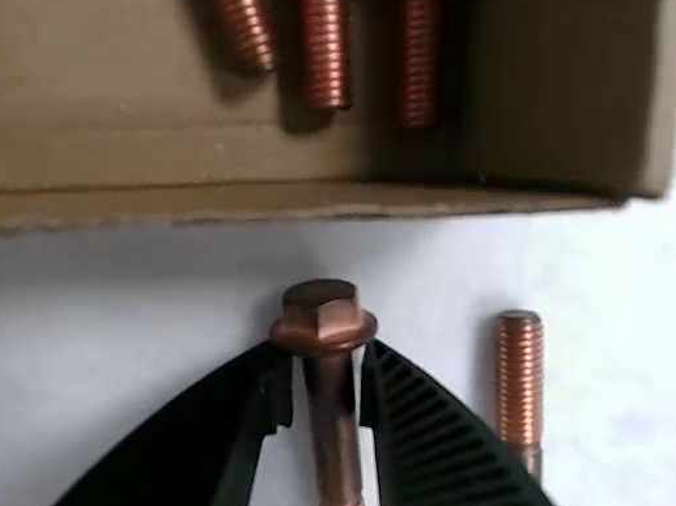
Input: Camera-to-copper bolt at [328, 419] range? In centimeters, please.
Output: The depth is 12.1 cm.
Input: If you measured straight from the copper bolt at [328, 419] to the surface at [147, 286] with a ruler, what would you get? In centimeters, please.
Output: roughly 4.7 cm
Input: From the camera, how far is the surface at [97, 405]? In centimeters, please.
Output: That's 12.5 cm.
